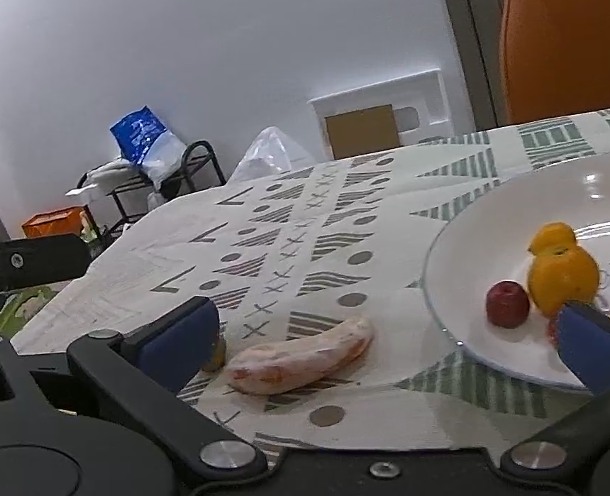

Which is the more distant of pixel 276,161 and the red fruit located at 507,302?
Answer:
pixel 276,161
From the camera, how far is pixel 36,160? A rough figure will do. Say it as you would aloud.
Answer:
two hundred forty-two centimetres
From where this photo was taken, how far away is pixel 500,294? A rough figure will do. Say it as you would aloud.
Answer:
twenty-six centimetres
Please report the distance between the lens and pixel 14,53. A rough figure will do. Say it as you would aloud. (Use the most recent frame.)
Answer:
two hundred fourteen centimetres
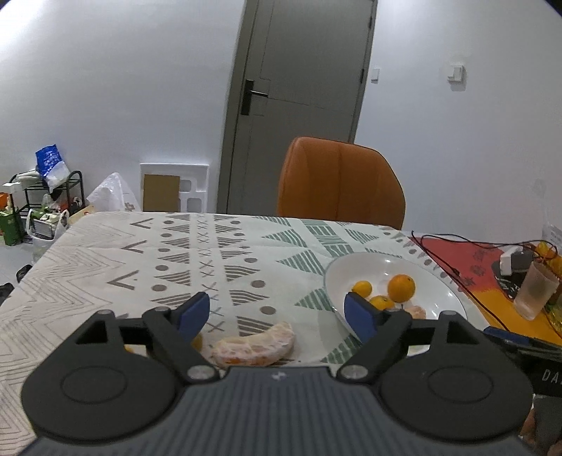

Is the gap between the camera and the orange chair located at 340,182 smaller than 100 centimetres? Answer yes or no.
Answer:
yes
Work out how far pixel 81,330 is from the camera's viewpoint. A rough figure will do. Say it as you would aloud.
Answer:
seven centimetres
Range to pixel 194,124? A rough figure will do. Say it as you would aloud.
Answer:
one hundred forty-eight centimetres
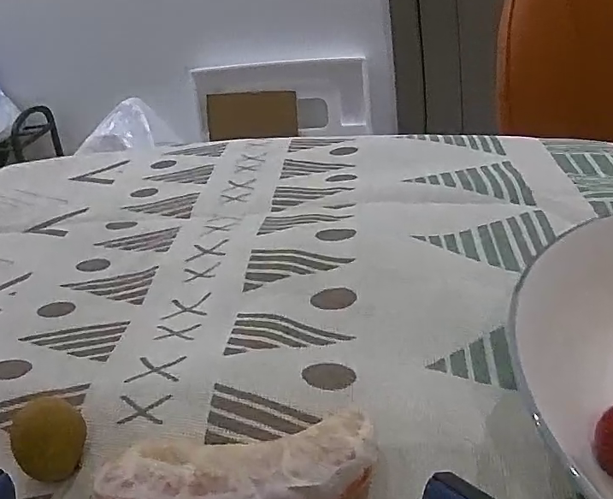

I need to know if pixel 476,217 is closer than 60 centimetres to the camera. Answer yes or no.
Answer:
yes
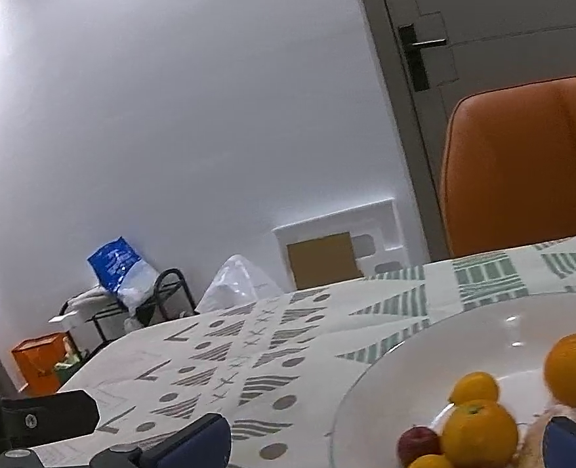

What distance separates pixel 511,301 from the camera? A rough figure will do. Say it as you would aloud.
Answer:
twenty-nine centimetres
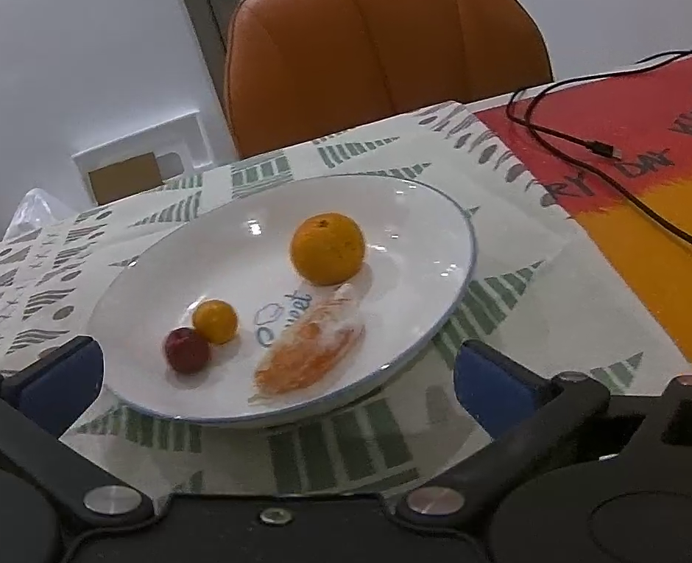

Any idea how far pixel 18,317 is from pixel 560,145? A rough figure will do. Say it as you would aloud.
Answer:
forty-five centimetres
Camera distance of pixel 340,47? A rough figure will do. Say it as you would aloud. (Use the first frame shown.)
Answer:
one hundred seventy-one centimetres
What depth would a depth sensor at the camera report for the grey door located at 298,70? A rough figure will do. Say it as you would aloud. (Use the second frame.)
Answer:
one hundred forty-four centimetres
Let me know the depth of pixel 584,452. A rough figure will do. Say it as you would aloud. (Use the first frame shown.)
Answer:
six centimetres
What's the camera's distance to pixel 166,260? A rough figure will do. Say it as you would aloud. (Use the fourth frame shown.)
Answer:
two hundred six centimetres
